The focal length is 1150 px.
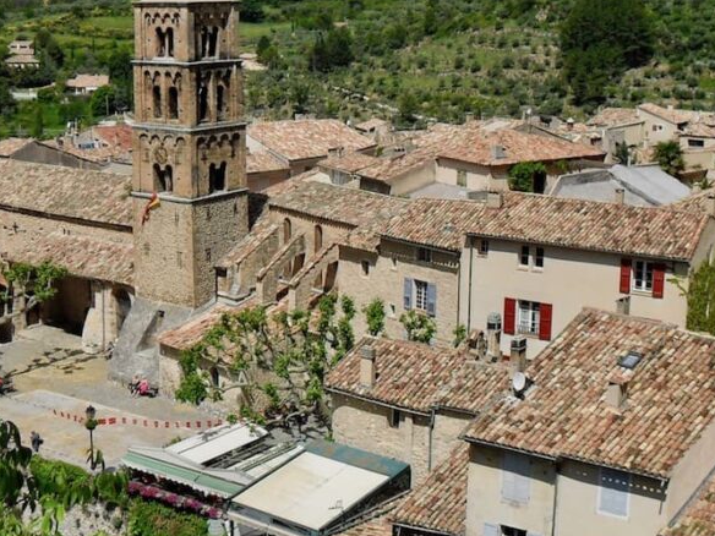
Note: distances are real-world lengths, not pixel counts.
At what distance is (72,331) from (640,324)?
29.9m

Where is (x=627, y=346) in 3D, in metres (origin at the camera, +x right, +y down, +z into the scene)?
(5.79, 1.69, 24.82)

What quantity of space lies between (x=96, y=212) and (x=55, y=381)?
30.7 feet

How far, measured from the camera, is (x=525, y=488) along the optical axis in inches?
905

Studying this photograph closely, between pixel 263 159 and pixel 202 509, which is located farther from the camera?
pixel 263 159

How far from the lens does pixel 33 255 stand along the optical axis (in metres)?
48.1

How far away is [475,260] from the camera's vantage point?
1374 inches

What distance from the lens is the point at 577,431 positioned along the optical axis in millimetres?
22670

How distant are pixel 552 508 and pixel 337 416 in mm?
8671

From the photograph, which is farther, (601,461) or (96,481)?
(601,461)

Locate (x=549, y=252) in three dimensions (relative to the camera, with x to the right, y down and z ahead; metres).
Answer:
(5.59, -0.45, 33.63)

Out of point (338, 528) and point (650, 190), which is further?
point (650, 190)

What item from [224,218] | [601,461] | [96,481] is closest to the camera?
[96,481]

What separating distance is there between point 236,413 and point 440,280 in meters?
7.63

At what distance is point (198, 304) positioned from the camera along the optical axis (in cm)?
4288

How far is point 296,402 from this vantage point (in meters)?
35.3

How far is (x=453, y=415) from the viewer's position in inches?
1085

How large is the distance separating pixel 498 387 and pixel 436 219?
10.2 meters

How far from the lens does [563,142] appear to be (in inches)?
2143

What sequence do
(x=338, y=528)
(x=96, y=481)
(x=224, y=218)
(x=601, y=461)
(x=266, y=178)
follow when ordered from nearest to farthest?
(x=96, y=481)
(x=601, y=461)
(x=338, y=528)
(x=224, y=218)
(x=266, y=178)

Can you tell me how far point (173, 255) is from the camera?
4322cm

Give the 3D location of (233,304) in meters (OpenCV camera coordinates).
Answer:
(-4.52, 1.31, 41.92)

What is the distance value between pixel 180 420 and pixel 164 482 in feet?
21.9
